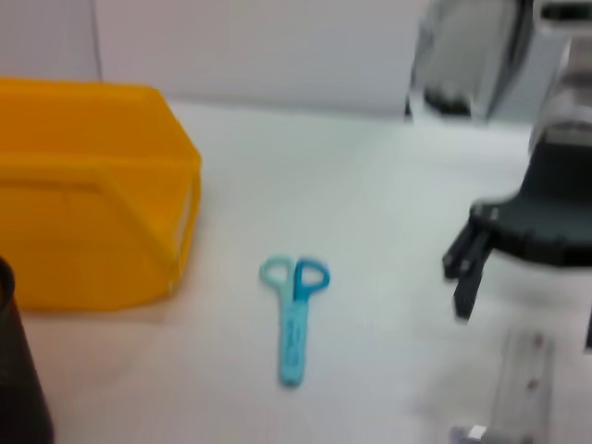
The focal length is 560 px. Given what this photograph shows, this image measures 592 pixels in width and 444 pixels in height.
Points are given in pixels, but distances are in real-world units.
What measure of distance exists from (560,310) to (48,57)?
1.833 ft

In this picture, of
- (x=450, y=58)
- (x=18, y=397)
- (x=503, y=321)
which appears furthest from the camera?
(x=450, y=58)

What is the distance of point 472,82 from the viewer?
2480 mm

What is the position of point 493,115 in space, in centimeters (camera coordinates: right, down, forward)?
(73.9, -39.7, 206.3)

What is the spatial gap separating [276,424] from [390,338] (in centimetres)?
10.4

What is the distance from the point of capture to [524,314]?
40.7cm

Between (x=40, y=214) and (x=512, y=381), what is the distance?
0.992ft

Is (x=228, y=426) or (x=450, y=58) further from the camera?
(x=450, y=58)

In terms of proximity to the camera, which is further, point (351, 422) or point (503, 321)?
point (503, 321)

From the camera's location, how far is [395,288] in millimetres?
427

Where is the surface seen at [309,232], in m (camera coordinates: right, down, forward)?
(0.017, 0.007, 0.488)

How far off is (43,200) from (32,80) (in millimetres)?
144

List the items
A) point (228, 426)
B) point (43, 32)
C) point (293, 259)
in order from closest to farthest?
1. point (228, 426)
2. point (293, 259)
3. point (43, 32)

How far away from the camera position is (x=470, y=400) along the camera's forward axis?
1.106 ft

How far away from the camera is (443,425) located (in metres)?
0.322

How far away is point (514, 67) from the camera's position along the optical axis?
196.8cm

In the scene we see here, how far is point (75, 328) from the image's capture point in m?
0.374

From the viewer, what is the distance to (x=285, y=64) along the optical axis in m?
0.725

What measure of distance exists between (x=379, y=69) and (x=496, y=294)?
1.284 ft

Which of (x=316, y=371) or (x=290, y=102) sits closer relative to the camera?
(x=316, y=371)

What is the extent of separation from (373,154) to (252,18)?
0.232 metres

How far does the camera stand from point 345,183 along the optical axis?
22.42 inches

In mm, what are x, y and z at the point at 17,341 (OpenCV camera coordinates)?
(-122, 53, 255)
